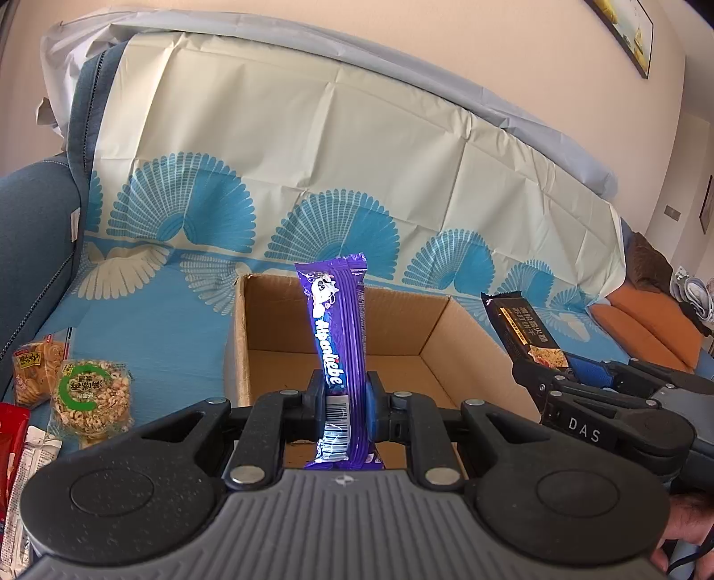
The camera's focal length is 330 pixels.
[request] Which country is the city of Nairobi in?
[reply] Nairobi is in Kenya.
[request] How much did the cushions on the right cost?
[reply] The photo doesn't show what the cushions cost, so I can't tell.
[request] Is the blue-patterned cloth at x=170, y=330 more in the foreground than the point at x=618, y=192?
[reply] yes
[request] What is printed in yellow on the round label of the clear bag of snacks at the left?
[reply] The round label on that clear bag is actually green, with dark printing on it.
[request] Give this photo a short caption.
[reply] Gripper holding a purple-wrapped snack bar
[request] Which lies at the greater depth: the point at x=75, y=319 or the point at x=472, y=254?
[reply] the point at x=472, y=254
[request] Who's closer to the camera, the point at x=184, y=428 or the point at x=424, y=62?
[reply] the point at x=184, y=428
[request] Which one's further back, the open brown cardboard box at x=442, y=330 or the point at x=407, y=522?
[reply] the open brown cardboard box at x=442, y=330
